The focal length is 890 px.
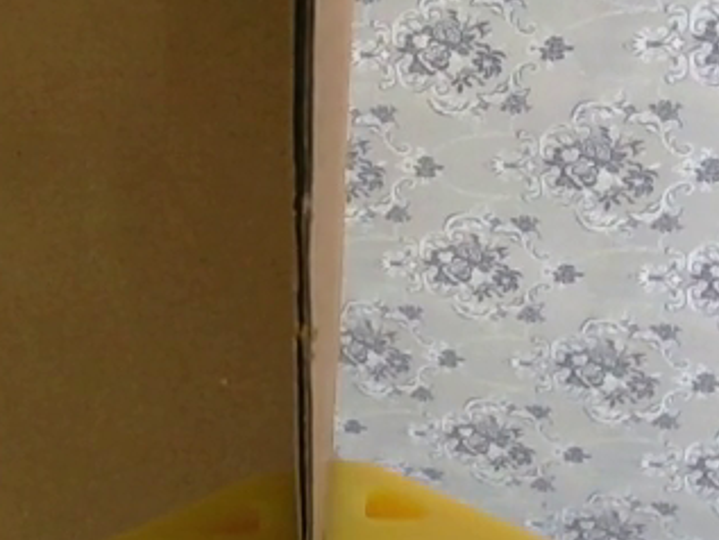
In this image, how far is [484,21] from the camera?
395mm

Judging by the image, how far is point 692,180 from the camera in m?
0.405

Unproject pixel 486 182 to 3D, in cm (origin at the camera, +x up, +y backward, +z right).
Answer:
(4.3, -43.7, 6.2)

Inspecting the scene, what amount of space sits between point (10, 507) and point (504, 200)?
33.3 centimetres

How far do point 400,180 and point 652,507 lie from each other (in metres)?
0.230

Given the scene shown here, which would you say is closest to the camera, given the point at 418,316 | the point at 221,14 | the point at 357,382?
the point at 221,14

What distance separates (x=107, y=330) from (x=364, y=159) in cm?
32.8

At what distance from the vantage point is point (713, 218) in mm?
412

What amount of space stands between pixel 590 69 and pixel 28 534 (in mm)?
323

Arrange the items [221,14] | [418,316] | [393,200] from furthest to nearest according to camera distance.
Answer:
[418,316]
[393,200]
[221,14]

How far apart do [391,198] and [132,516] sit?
0.337 meters

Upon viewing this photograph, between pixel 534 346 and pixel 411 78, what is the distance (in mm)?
158

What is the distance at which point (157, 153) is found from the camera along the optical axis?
0.418 feet

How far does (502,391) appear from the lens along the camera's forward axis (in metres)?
0.501

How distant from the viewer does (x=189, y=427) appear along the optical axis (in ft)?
0.426

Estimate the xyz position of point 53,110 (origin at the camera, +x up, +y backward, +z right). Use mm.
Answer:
(24, -130, -47)

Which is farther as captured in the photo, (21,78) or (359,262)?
(359,262)

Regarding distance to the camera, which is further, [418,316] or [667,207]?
[418,316]

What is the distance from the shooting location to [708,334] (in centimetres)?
44.3

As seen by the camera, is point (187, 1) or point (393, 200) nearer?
point (187, 1)

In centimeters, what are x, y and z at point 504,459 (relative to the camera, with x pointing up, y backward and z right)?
(-10.7, -52.6, 8.2)

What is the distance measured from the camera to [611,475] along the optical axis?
508mm

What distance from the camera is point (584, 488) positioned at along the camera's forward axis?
518 mm
